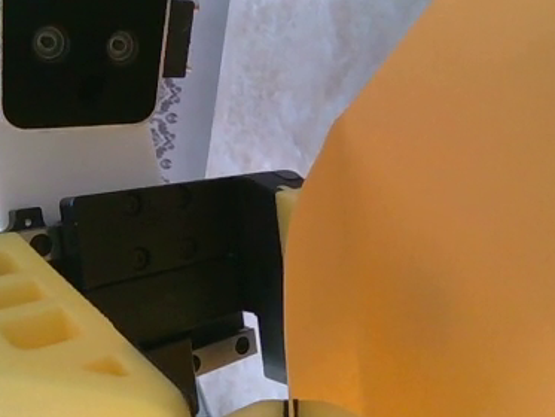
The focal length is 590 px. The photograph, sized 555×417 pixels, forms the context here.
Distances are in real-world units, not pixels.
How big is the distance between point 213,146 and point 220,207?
533mm

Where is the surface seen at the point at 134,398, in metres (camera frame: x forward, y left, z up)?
(0.081, 0.020, -0.026)

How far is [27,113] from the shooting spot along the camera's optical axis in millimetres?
142

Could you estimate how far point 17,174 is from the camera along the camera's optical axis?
15.1cm

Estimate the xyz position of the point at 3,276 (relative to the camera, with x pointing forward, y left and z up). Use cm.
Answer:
(10.5, 4.9, -1.2)

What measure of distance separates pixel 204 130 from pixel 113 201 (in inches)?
23.83

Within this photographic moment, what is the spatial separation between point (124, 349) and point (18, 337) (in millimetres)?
18

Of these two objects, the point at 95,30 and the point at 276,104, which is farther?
the point at 276,104

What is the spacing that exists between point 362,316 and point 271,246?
3.3 cm

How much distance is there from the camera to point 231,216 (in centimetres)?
17.9

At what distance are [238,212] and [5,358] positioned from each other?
3.97 inches

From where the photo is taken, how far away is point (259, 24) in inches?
22.29

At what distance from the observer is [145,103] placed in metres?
0.159

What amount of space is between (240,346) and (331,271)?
0.172 ft

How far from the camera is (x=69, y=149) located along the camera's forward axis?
15.7cm

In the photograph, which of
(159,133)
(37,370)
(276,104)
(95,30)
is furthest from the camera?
(159,133)

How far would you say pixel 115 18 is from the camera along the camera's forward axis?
146 millimetres

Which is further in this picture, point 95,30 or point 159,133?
point 159,133

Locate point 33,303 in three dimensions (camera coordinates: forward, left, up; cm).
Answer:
(9.8, 4.1, -1.6)

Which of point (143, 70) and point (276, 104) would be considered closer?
point (143, 70)

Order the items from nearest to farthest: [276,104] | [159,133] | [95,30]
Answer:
[95,30]
[276,104]
[159,133]

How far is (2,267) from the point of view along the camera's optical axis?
111 millimetres

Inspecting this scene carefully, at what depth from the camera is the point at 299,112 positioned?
1.461 ft
